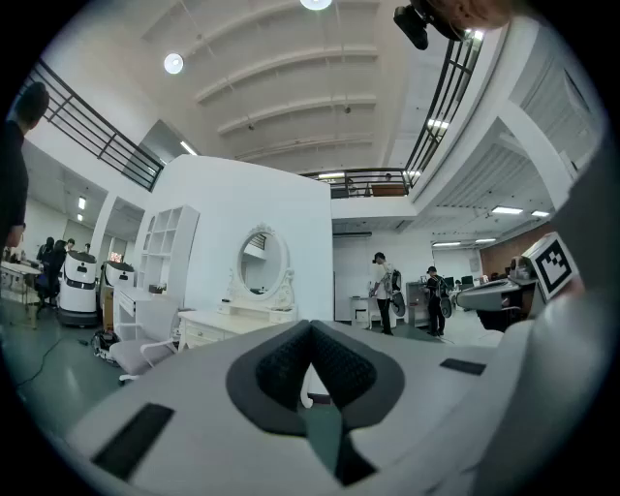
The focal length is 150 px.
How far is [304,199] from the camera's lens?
1.427m

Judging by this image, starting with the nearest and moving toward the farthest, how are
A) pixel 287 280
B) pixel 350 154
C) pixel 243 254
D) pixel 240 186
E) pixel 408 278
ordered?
pixel 287 280
pixel 243 254
pixel 240 186
pixel 408 278
pixel 350 154

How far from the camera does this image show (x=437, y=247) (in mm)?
3799

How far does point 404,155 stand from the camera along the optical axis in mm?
4175

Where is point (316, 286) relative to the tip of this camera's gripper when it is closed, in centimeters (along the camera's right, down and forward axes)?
(4.5, 28.5, 106.4)

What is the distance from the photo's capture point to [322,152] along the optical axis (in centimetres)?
516.4

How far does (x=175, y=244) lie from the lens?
132.1cm

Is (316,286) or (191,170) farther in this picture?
(191,170)

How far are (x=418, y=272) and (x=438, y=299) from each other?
1.102 metres

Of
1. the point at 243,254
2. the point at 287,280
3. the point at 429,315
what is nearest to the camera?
the point at 287,280

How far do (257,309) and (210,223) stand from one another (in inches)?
48.29

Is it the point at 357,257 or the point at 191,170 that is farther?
the point at 357,257

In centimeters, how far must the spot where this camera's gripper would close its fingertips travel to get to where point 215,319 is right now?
118.3

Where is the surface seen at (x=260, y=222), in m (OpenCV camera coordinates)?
(-0.507, -0.235, 1.436)

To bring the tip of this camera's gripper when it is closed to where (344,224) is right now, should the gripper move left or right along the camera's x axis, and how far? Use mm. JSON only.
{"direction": "right", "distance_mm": 827}

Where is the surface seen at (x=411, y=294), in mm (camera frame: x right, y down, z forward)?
(2715, 1336, 3349)

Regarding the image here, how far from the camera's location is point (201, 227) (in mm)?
1577

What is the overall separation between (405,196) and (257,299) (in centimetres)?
351.1

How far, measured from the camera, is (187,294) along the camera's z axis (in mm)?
1358

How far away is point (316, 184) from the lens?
4.788 ft

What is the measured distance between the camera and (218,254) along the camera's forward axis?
142.1cm

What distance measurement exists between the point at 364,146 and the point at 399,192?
10.454ft

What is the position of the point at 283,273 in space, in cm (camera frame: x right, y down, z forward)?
(-21.9, 23.5, 118.3)

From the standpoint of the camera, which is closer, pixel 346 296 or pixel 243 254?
pixel 243 254

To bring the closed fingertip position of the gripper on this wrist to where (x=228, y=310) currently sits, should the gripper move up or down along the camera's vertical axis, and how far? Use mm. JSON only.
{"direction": "down", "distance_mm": 498}

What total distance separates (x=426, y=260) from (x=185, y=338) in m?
5.198

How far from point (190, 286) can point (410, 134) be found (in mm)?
6759
